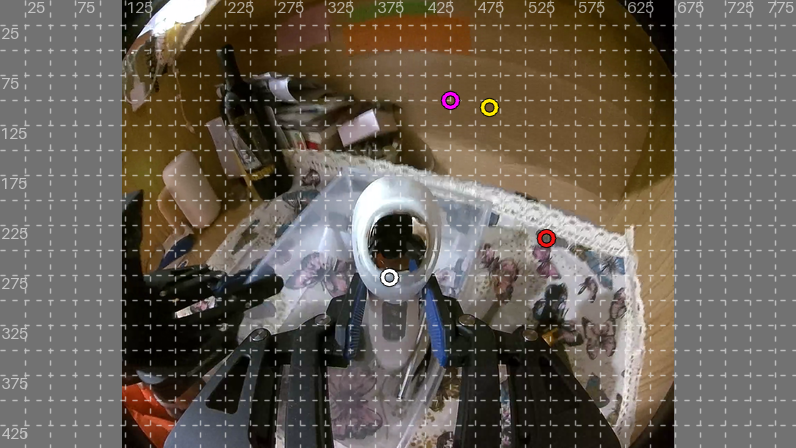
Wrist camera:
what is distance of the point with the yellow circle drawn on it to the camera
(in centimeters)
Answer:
25.3cm
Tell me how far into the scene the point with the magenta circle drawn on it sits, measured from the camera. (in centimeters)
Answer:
27.3cm
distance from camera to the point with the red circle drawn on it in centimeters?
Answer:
23.4cm
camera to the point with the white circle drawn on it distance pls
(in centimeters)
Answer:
10.1cm
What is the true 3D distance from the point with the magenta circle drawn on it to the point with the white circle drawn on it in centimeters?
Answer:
29.2cm
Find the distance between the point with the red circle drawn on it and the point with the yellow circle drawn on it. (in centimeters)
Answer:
20.4cm
